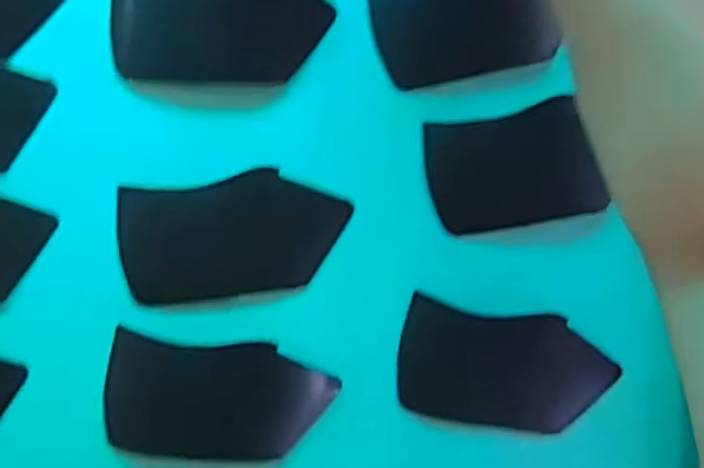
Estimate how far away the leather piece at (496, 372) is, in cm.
46.7
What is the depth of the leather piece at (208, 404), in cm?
44.8
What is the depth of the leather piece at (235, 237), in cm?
45.3
